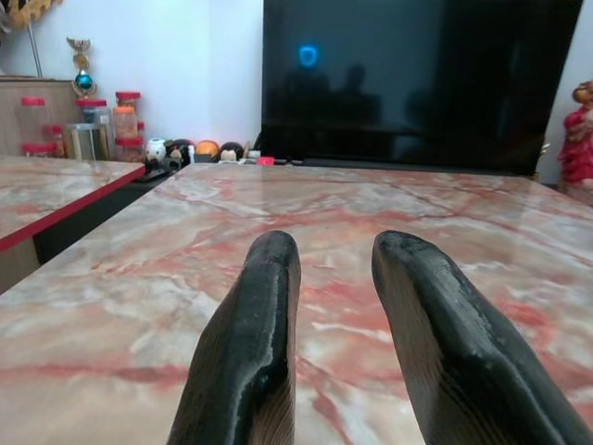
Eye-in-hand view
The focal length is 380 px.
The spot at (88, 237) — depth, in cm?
Estimated at 51.7 cm.
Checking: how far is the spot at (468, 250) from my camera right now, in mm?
Roughly 506 mm from the viewpoint.
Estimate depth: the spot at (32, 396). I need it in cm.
Approximately 26.2 cm.
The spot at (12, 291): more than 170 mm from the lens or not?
Yes
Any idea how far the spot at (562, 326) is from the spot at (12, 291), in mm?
Close to 552 mm.
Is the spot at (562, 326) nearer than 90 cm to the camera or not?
Yes
